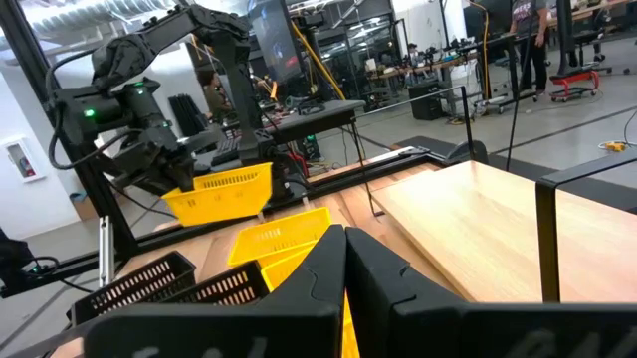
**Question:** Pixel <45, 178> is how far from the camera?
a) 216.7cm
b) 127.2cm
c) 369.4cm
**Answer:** c

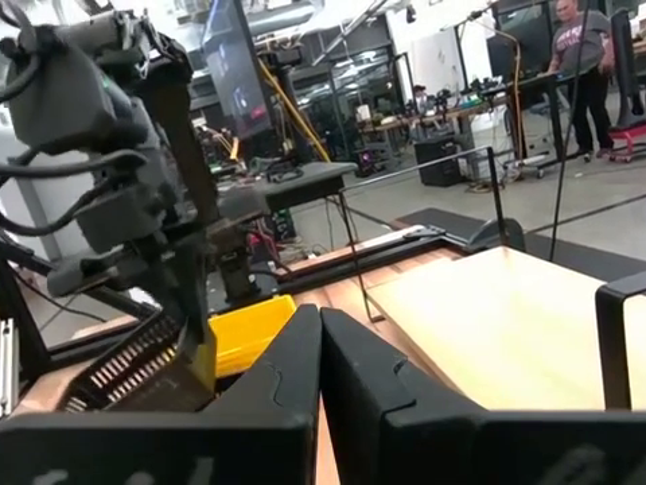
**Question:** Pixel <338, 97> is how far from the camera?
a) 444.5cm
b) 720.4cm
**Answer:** a

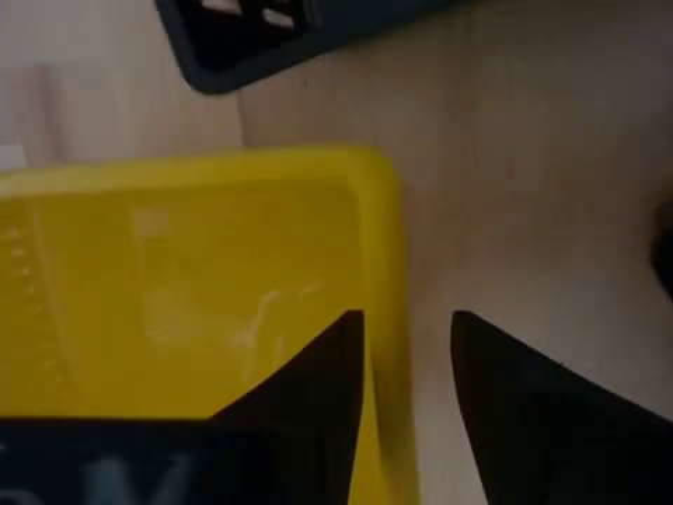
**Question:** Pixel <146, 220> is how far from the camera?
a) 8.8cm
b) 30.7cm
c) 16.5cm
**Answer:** c

